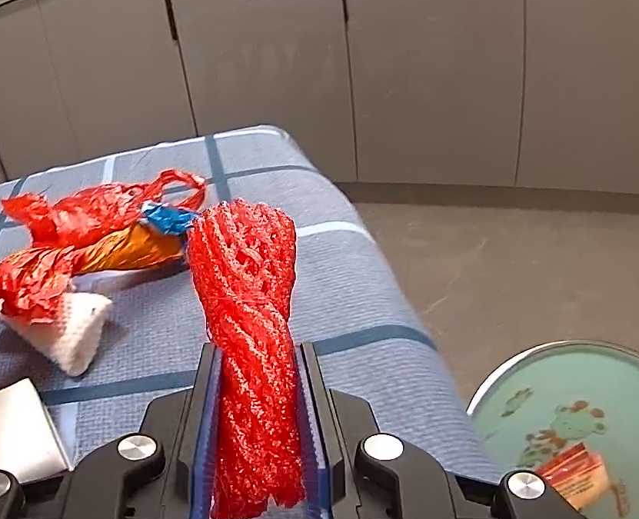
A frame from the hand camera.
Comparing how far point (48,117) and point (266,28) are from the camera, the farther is point (48,117).
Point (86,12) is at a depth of 1041 millimetres.
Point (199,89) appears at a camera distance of 1147 millimetres.
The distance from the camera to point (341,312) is 251 millimetres.
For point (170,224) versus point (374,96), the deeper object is point (374,96).
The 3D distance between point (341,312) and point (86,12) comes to 1223 millimetres.
